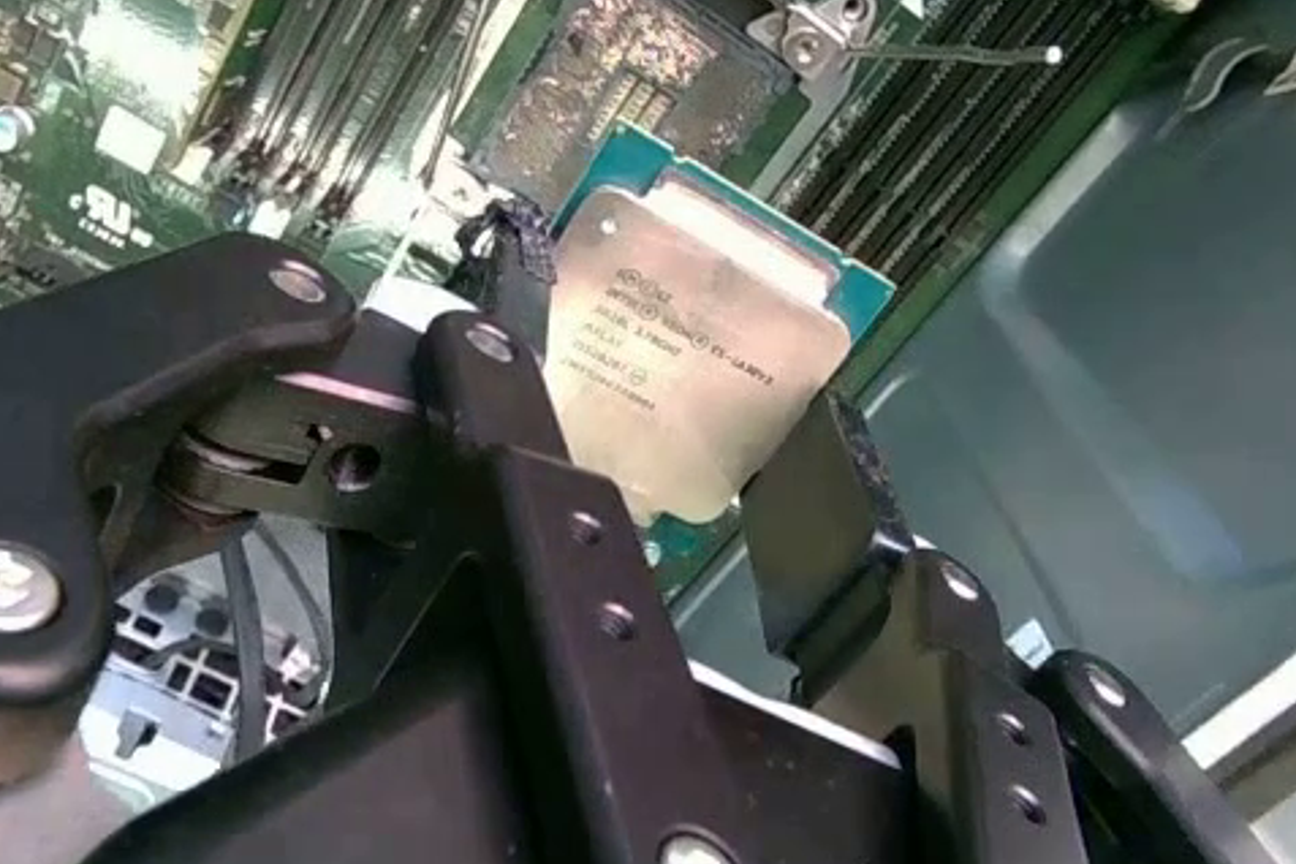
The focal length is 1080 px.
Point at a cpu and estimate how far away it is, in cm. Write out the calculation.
Pixel: (696, 335)
Endpoints: (555, 271), (796, 420)
Apparent span = sqrt((796 - 555)^2 + (420 - 271)^2) = 283 px
Real span: about 4.1 cm
Distance = focal length * real span / apparent span = 1080 * 4.1 / 283 = 15.6 cm
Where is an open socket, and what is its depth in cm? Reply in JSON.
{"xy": [631, 63], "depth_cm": 24.0}
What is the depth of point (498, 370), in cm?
11.0
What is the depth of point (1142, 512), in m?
0.181
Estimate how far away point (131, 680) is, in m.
0.245
